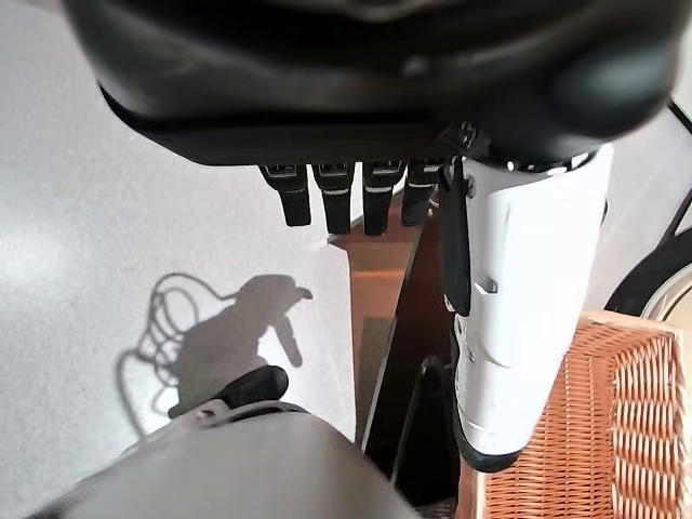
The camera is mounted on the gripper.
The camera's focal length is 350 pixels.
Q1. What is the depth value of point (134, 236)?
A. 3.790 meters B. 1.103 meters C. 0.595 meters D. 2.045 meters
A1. C. 0.595 meters

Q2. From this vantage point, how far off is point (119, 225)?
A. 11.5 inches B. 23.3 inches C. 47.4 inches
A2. B. 23.3 inches

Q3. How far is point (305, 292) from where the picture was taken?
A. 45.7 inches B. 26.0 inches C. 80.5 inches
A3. B. 26.0 inches

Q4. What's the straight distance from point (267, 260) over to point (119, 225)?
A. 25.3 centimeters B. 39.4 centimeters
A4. A. 25.3 centimeters

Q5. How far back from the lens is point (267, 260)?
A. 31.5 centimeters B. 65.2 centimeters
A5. B. 65.2 centimeters

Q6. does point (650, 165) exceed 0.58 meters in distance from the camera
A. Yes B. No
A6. A. Yes

